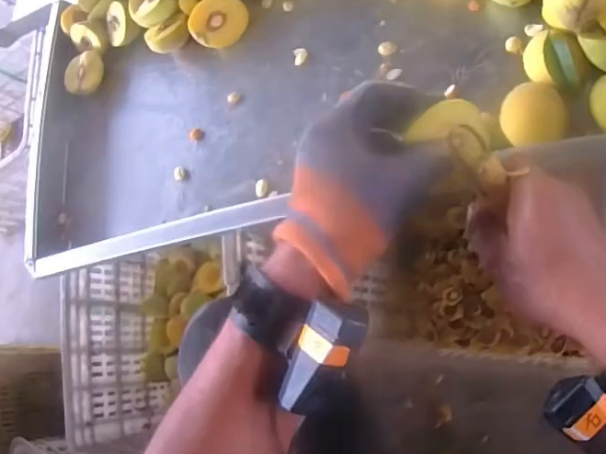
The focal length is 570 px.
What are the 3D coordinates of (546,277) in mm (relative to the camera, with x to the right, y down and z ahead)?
(144, 28, 316)

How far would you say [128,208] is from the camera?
2.165 ft

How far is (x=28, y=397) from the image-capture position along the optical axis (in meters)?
1.04

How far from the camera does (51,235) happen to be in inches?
27.76

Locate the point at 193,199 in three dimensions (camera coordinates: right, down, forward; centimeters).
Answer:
(-12.0, -3.1, 61.4)

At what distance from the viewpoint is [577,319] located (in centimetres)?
30.1

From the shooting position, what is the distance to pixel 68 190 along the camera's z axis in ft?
2.35

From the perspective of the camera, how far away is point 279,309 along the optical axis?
33.2 centimetres

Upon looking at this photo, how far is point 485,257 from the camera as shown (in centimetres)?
35.4

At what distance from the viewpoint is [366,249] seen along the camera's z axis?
337 millimetres

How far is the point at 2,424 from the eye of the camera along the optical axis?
93.2cm

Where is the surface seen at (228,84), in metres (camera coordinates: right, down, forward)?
(-0.087, -0.161, 0.627)

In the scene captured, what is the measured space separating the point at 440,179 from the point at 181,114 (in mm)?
376
